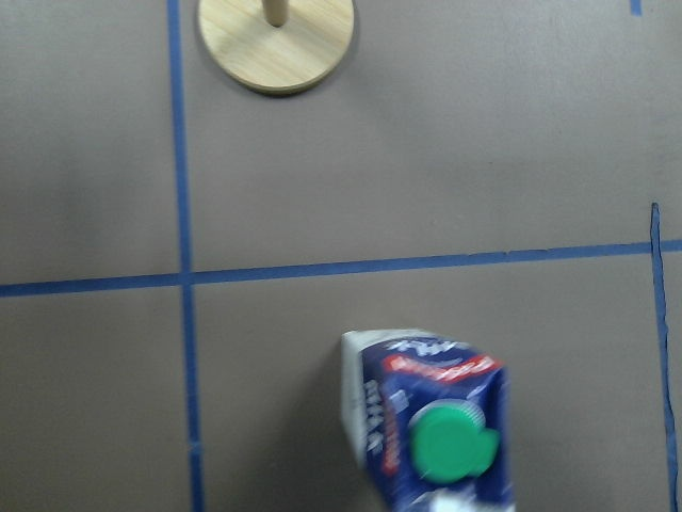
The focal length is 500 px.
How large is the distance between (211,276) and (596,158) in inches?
13.51

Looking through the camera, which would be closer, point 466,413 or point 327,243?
point 466,413

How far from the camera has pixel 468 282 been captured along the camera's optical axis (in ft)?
1.371

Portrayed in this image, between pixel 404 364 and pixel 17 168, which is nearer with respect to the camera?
pixel 404 364

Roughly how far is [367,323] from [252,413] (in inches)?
4.65

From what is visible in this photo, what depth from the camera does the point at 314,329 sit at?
1.338 ft

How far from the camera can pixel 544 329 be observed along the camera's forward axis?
42.2 centimetres

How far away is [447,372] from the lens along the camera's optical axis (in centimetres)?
24.1

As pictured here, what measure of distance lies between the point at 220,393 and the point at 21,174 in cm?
23.6

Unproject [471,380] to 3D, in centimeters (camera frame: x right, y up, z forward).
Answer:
(6.2, -5.8, 23.6)

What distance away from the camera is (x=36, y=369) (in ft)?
1.284

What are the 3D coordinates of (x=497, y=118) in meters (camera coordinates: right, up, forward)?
(0.133, 0.120, 0.424)

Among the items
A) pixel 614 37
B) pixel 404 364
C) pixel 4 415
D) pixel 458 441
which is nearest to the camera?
pixel 458 441

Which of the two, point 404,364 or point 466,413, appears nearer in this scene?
point 466,413

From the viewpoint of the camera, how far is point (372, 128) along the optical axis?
0.416 meters

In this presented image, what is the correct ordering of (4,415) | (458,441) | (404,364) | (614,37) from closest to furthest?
(458,441) < (404,364) < (4,415) < (614,37)

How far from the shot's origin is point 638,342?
0.427 m

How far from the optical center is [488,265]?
0.420 m

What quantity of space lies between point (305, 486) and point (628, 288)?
1.053 feet

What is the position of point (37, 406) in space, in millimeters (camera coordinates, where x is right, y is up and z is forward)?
(-240, -117, 390)

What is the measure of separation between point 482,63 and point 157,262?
0.320 metres

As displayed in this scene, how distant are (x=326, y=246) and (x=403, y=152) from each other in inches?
4.06

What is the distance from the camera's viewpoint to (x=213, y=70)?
40.9 cm
